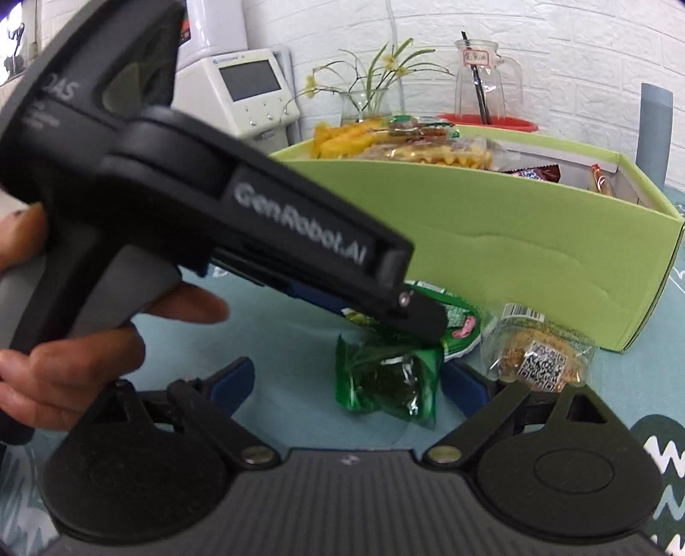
Query: Compute the norm of the vector from the point at (266, 148) to the point at (594, 203). (Unit: cm) A rough figure will do. Digits only.
Result: 77
Query: distance from camera to the point at (594, 203)? (Unit: cm) A rough figure will do. Digits only.
Result: 11
Query: How much farther from the viewer is the point at (266, 148) than the point at (595, 267)? (Unit: cm) A rough figure will do. Digits only.
Result: 61
Query: How far from the camera would you say the point at (162, 338) is? (Unit: cm) A rough figure will do. Digits only.
Result: 21
